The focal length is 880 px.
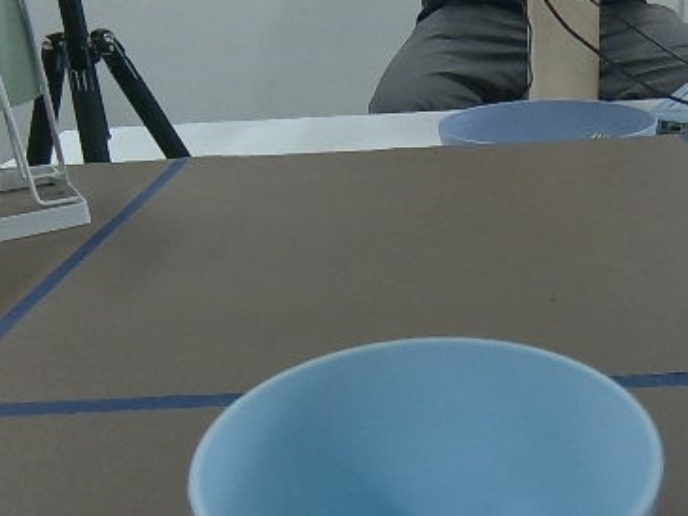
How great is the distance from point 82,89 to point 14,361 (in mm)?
515

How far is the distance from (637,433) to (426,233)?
0.368 metres

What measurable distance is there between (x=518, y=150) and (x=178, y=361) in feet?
1.250

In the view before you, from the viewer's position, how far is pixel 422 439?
0.182 metres

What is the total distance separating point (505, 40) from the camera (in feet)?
5.005

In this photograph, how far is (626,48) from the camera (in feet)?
4.850

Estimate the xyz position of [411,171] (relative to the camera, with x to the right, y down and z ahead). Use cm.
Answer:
(4.9, -6.3, 64.2)

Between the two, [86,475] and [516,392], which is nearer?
[516,392]

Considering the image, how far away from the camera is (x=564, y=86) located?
1250mm

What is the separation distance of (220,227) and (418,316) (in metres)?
0.193

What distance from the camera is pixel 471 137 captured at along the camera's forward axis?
83.8cm

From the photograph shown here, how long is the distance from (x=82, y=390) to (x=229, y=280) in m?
0.120

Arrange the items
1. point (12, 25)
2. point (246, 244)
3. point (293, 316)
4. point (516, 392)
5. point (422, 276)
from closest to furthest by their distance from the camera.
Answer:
point (516, 392) → point (293, 316) → point (422, 276) → point (246, 244) → point (12, 25)

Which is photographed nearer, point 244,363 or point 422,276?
point 244,363

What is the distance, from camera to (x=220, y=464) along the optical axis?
0.154 m

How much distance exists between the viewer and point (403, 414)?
181 millimetres

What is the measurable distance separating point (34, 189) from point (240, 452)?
0.475 m

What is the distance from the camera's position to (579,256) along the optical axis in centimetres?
45.6

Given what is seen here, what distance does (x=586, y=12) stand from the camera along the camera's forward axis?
121.8 centimetres

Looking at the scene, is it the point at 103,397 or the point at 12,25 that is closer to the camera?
the point at 103,397

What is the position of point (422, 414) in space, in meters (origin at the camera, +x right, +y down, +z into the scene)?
(0.016, 0.033, 0.181)

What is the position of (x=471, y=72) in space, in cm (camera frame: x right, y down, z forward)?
(21.5, -31.1, 149.2)

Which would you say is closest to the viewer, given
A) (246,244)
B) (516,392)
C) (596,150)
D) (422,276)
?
(516,392)
